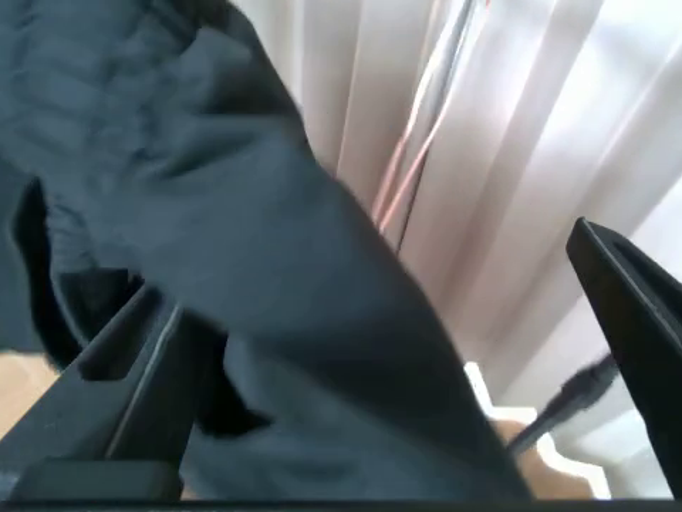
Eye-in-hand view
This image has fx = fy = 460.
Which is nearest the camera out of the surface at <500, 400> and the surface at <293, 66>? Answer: The surface at <293, 66>
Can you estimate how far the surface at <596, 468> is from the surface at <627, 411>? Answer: 0.277 metres
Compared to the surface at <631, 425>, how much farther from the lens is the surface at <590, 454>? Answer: 0.156 metres
